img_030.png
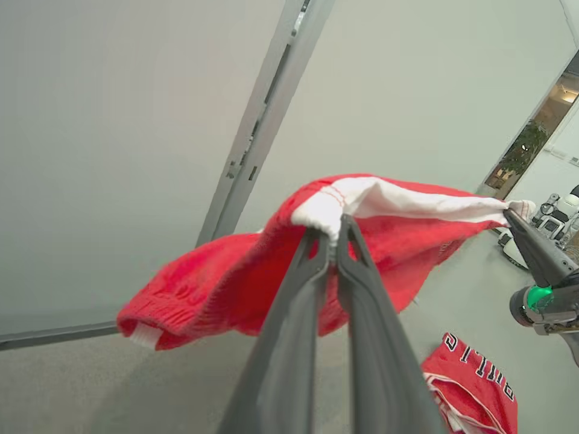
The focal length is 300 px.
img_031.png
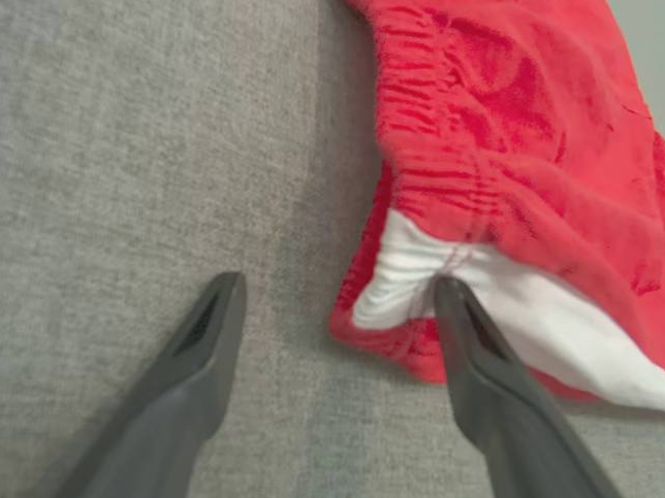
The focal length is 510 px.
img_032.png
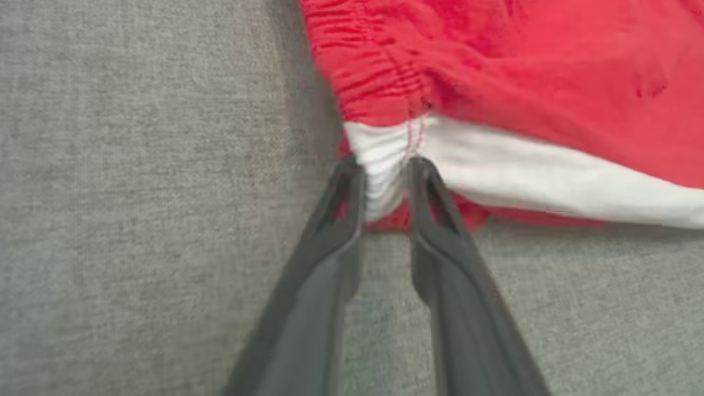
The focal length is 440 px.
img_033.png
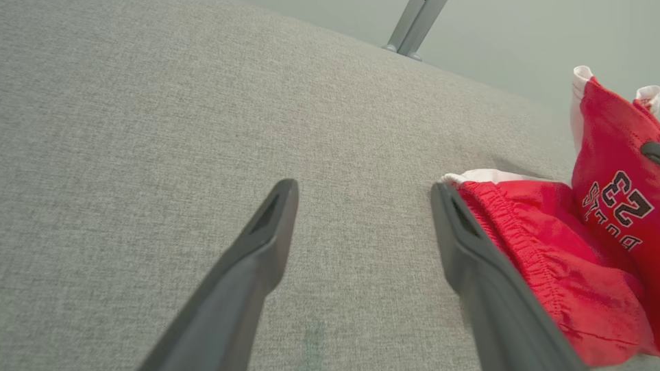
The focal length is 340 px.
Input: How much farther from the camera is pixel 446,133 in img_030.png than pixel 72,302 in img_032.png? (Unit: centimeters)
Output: 68.5 cm
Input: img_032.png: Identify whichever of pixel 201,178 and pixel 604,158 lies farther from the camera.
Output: pixel 604,158
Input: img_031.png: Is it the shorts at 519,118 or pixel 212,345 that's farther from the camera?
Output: the shorts at 519,118
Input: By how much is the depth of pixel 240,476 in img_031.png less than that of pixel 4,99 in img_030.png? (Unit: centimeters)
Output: 27.2 cm
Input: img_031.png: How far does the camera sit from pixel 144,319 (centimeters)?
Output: 8.2 cm
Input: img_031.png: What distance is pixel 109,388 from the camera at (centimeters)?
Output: 7.6 cm
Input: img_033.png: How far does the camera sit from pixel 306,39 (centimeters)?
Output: 33.0 cm
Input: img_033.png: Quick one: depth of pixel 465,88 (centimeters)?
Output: 40.0 cm
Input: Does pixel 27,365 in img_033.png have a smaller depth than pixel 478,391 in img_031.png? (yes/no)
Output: no
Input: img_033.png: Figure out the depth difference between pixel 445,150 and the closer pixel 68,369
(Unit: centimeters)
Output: 15.4 cm
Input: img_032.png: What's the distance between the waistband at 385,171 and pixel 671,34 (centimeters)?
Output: 19.6 cm
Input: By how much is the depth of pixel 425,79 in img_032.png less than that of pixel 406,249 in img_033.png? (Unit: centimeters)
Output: 9.5 cm
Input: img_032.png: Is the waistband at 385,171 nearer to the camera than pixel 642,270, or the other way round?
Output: the waistband at 385,171
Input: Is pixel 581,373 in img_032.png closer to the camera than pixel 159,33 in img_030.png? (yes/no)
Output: yes
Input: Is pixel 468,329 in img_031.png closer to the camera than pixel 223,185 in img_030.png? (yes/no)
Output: yes
